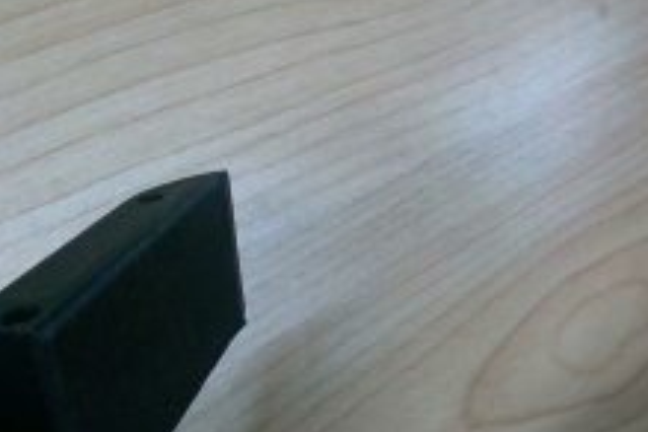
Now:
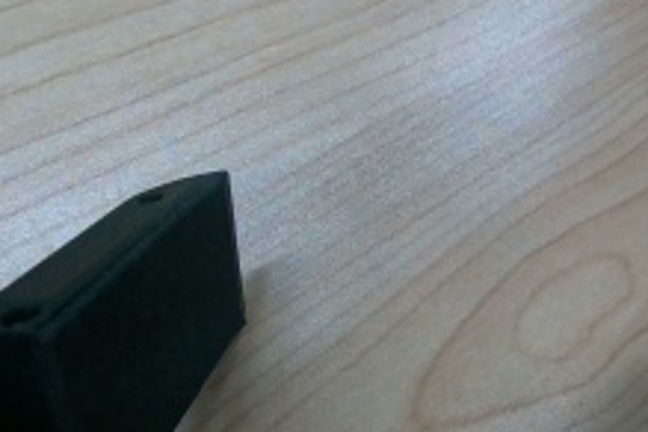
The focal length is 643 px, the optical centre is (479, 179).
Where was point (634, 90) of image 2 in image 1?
out of view
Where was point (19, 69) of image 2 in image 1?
[135, 100]
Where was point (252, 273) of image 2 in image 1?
[325, 283]
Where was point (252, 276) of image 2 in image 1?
[325, 286]
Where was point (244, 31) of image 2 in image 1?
[323, 72]
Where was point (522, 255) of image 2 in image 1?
[562, 278]
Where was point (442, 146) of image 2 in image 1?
[493, 179]
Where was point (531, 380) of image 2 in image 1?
[568, 388]
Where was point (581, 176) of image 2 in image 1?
[616, 209]
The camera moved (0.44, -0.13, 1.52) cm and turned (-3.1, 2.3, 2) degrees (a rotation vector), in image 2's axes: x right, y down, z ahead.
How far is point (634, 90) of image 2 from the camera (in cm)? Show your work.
In image 1: out of view, so can't triangulate
Estimated depth ≈ 12.9 cm
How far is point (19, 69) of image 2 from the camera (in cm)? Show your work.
In image 1: (135, 100)
Lens distortion: small
Corrected for the turn = (135, 100) rotated by (3.1, -2.3, -2) degrees = (95, 75)
Shift in x = 95 - 19 = 76 px
Pixels from centre = 95 - 479 = -384 px
Depth = (focal length · move right - pixels from centre · move ahead) / shift = (643 · 0.44 - (-384) · 1.52) / 76 = (282.92 - (-583.68)) / 76 = 866.6 / 76 = 11.4 cm
